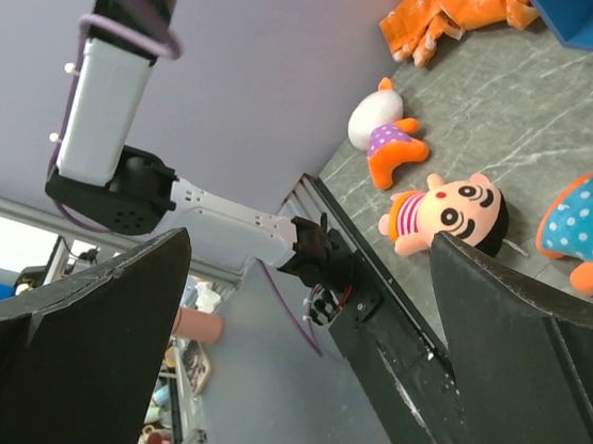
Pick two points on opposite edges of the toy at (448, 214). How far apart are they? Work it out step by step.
Physical size ≈ 17.4 cm
Opposite edges: (384, 214), (508, 214)
Size in the image = 508 - 384 = 124 px
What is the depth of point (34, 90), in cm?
68.4
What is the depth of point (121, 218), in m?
0.486
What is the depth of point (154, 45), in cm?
35.6
